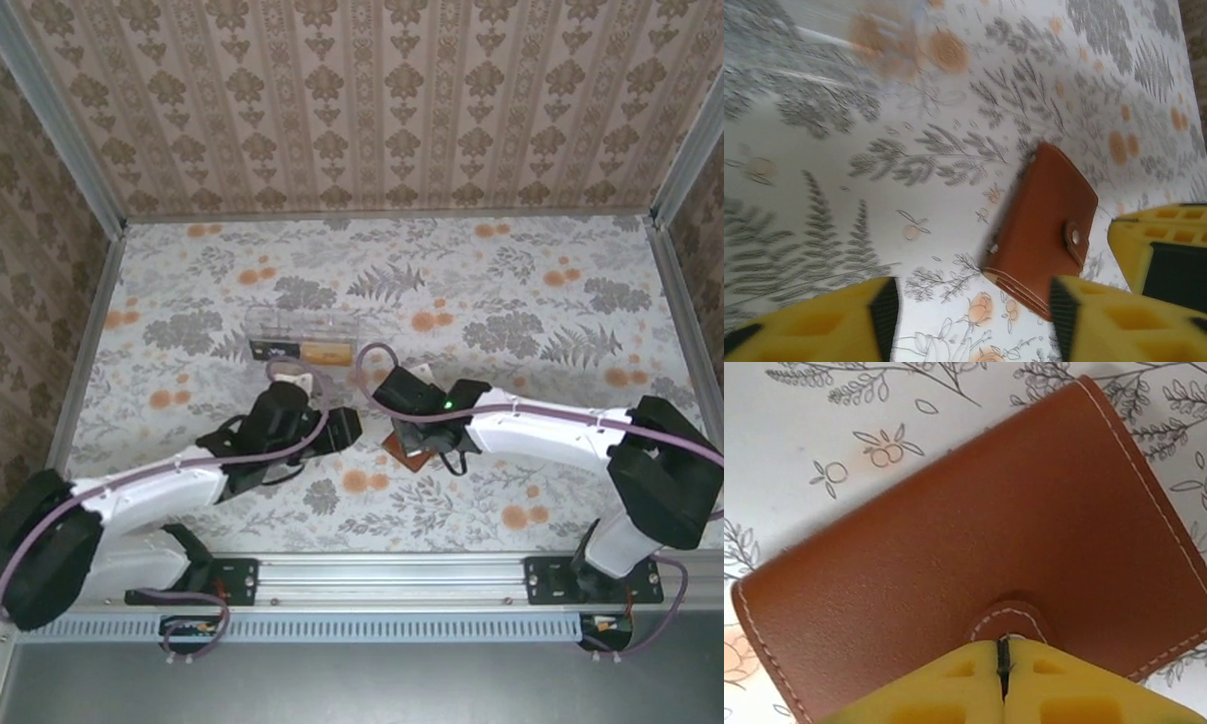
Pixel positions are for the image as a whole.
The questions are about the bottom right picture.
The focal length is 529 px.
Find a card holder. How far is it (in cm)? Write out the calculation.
Position in the image: (966, 548)
Endpoints: (793, 712), (1165, 496)
Size in pixels = √((1165 - 793)² + (712 - 496)²) = 430 px
Physical size ≈ 10.6 cm
Distance = focal length · physical size / size in pixels = 529 · 10.6 / 430 = 13.0 cm
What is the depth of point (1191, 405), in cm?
15.0
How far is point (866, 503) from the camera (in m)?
0.146
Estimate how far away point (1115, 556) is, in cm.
13.0
